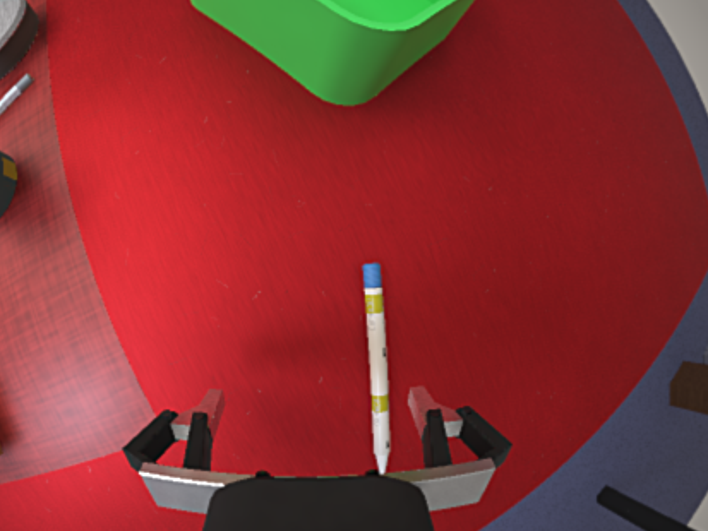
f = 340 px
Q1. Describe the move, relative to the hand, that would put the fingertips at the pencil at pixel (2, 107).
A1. 24.0cm to the left, 17.3cm up, 7.1cm forward

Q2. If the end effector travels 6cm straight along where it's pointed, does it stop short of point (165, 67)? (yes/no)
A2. yes

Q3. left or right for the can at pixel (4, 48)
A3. left

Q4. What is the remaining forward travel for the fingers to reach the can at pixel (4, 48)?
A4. about 6.8cm

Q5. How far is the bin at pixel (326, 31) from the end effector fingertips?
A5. about 18.2cm

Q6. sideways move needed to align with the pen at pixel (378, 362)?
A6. 3.6cm to the right

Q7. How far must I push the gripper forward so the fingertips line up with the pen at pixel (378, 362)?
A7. about 3.9cm

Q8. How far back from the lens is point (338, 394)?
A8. about 20.0cm

